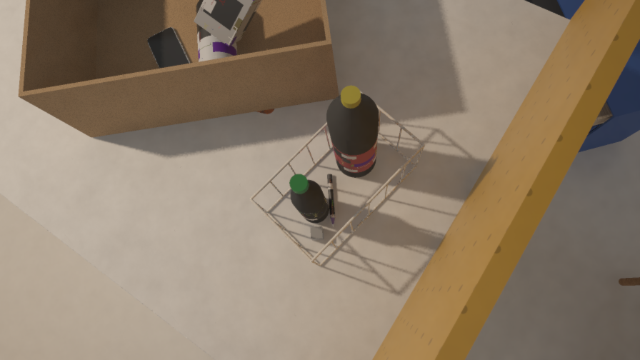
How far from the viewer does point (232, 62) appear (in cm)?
77.2

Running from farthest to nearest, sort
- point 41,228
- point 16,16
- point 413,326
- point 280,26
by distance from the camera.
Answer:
point 41,228 > point 16,16 > point 280,26 > point 413,326

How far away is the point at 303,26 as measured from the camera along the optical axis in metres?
1.019

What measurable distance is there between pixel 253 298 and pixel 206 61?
47.8 centimetres

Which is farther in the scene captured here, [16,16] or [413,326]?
[16,16]

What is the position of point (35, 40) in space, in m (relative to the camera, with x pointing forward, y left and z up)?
(0.851, 0.576, 0.283)

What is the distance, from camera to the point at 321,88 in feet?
2.987

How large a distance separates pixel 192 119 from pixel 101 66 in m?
0.298

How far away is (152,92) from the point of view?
840 millimetres

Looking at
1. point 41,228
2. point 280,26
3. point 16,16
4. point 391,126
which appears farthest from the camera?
point 41,228

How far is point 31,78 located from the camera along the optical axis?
824 mm

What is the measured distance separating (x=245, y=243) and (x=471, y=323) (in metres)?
0.623

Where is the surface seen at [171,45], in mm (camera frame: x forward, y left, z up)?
(1037, 367, 332)

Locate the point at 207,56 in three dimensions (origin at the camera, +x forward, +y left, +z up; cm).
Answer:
(92.5, 24.8, 27.1)

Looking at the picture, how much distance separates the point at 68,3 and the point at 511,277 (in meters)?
1.688

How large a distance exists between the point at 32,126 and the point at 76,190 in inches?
8.65

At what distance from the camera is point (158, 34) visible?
1.049 metres

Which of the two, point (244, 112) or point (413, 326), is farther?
point (244, 112)

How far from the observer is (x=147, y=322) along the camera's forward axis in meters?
1.751

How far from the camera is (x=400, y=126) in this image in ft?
2.583

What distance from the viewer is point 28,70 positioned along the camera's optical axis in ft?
2.687

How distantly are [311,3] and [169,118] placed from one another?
0.441 meters

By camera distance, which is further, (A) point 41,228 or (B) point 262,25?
(A) point 41,228
